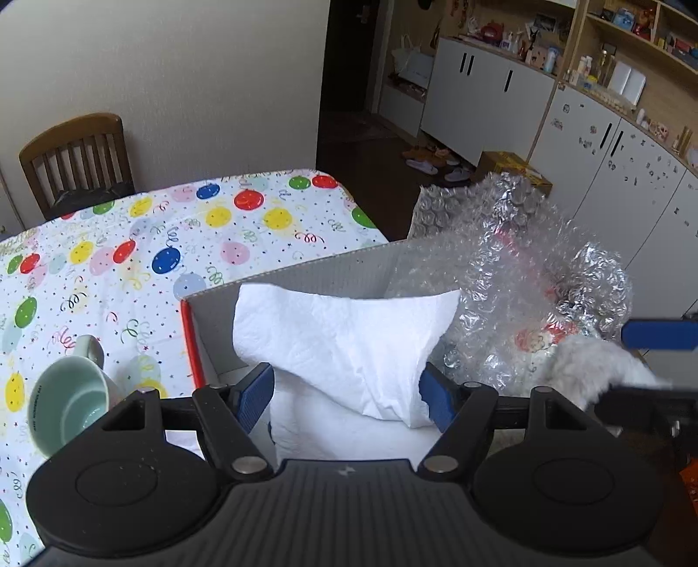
Tell me the distance from the camera to the point at 351,58. Answer in cm. Answer in JSON.
=> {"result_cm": 233.9}
Tell me the distance from the camera to the point at 534,113. Answer in cm. Answer in JSON.
=> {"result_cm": 138.1}
More than 110 cm between the camera and the point at 374,55? Answer in JSON.
=> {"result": true}
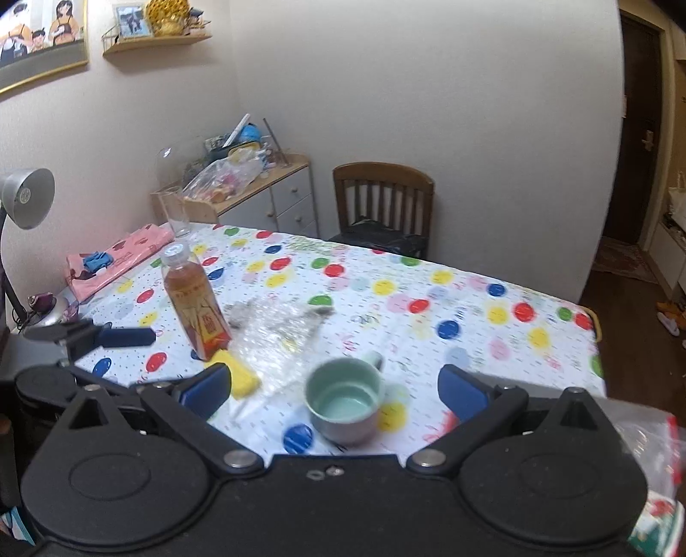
Tell me the distance from the camera to the point at 480,215. Answer in cm. Answer in JSON.
=> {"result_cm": 115.4}
Tell me the distance from the camera to the point at 444,333. Answer in cm. Answer in JSON.
=> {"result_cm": 47.7}
More than 230 cm between the camera and the point at 443,160? Answer in JSON.
=> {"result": false}
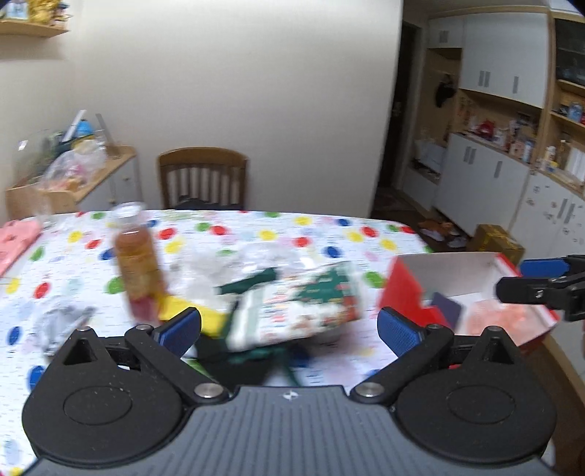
Tell me the distance from the camera to the point at 397,47. Answer in cm. Answer in JSON.
=> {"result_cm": 106.4}
Tell me the distance from the camera to the point at 285,81. Answer in cm. Answer in JSON.
=> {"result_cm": 110.9}
More than 20 cm between the camera and the point at 267,297? Answer in JSON.
=> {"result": true}
